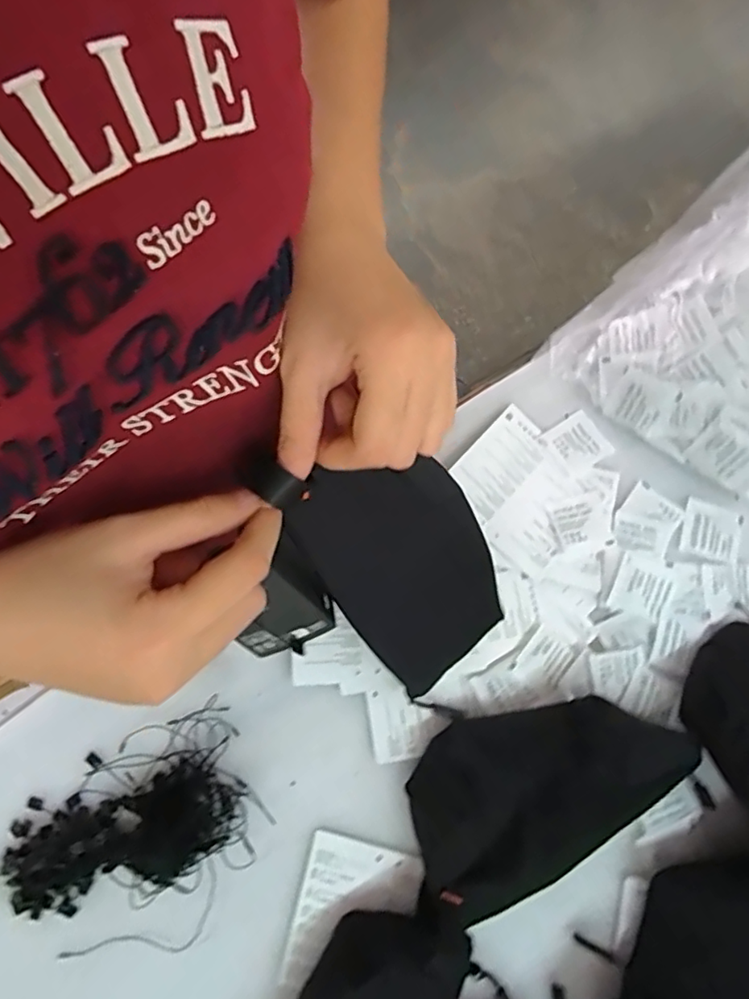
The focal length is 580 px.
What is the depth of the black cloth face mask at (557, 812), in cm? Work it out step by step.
Opposite edges: (454, 916), (687, 733)
True size ≈ 18.5 cm
Apparent size = √((687 − 454)² + (916 − 733)²) = 296 px
Depth = focal length × true size / apparent size = 580 × 18.5 / 296 = 36.2 cm
